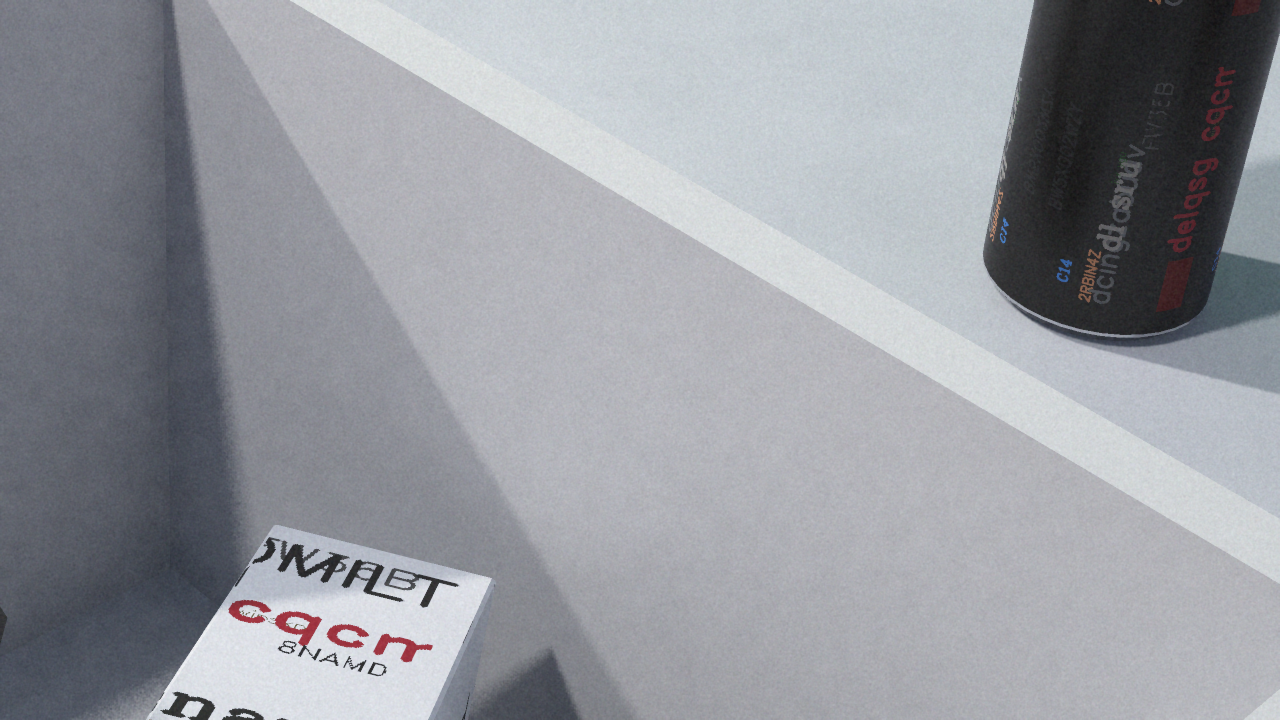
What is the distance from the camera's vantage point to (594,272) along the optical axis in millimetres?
462

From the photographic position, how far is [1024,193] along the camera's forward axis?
72.0 cm

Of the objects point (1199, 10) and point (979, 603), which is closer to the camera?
point (979, 603)

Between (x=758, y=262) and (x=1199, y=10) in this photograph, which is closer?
(x=758, y=262)

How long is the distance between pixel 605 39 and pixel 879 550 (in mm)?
437

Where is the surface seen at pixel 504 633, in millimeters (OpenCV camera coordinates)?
(-27, 55, 524)

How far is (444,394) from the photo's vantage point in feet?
1.666

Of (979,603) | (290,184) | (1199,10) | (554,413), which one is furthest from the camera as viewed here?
(1199,10)

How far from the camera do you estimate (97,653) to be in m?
0.586

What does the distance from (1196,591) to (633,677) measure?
5.52 inches

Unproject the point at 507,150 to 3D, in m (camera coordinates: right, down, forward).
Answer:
(-0.024, -0.038, 0.466)

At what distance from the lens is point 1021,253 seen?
2.388 feet

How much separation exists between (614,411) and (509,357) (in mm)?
27

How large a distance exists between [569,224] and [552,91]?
1.186 feet

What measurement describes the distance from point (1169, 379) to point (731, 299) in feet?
1.019

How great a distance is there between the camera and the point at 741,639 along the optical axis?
47.2 cm

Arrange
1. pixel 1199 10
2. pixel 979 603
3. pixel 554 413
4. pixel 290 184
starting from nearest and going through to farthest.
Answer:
1. pixel 979 603
2. pixel 554 413
3. pixel 290 184
4. pixel 1199 10

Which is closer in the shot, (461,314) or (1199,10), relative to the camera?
(461,314)

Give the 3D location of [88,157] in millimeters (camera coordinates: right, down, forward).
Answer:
(-113, -41, 530)

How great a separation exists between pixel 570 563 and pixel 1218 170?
28.0cm

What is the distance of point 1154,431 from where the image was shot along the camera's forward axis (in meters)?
0.699

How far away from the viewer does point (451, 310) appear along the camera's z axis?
49.6 centimetres

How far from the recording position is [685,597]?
479mm
